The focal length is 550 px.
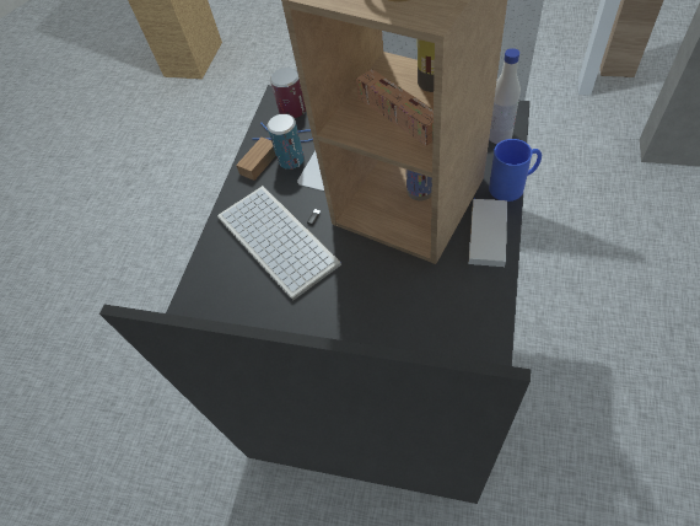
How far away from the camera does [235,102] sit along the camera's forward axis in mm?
2761

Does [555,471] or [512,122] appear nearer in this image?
[512,122]

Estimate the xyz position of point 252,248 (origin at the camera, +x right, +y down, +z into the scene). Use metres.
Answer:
(-0.214, -0.031, 1.210)

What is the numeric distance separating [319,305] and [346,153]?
0.321m

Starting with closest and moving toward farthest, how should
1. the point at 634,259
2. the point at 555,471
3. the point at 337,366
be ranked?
1. the point at 337,366
2. the point at 555,471
3. the point at 634,259

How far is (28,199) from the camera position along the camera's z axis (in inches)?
99.96

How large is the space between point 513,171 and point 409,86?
285 mm

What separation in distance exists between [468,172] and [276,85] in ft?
1.822

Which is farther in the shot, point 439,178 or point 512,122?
point 512,122

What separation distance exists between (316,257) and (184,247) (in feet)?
4.151

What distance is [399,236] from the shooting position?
3.882 feet

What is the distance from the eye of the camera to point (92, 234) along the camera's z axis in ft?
7.804

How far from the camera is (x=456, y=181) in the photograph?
3.425ft

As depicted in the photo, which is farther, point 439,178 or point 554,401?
point 554,401

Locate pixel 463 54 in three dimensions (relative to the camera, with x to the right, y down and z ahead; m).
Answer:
(0.167, -0.306, 0.807)

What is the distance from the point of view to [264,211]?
4.137ft

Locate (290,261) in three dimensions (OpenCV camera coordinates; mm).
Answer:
(-127, -4, 1176)

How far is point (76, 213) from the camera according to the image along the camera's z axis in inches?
96.78

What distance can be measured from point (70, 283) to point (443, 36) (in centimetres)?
201.7

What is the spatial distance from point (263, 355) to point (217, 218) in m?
0.449

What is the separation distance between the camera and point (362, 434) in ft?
4.095

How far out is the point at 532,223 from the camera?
2.154 m

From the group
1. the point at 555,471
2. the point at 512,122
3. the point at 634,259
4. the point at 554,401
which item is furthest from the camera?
the point at 634,259
